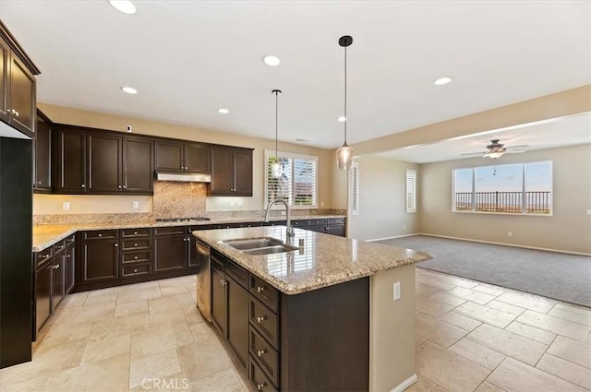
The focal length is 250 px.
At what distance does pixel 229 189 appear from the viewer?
5020 millimetres

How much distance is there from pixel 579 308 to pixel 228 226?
16.5 feet

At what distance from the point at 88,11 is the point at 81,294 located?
11.5 ft

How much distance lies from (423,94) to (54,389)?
4580mm

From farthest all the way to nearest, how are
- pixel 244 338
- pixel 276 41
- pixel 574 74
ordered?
pixel 574 74 > pixel 276 41 > pixel 244 338

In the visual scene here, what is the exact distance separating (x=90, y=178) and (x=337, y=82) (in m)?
3.83

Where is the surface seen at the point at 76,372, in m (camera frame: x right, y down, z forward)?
(-1.72, 1.38, 1.99)

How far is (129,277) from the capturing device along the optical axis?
12.7 ft

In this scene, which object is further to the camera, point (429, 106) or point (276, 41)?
point (429, 106)

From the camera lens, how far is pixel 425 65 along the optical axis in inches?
103

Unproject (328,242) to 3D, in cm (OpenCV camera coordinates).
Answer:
(31, 44, 243)

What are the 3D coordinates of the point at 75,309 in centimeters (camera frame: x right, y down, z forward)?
(-265, 137, 305)

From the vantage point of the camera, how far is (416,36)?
2150 millimetres

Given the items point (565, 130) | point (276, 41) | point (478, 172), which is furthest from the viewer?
point (478, 172)

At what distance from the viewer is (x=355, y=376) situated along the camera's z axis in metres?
1.58

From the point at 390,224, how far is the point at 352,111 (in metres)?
5.61

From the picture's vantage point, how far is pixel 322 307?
4.78 feet

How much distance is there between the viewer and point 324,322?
146cm

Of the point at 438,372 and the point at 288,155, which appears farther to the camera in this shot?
the point at 288,155

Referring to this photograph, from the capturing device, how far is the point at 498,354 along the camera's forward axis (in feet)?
7.34

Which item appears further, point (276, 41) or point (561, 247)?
point (561, 247)

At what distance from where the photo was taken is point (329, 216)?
6141 millimetres

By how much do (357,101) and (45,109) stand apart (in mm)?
4544
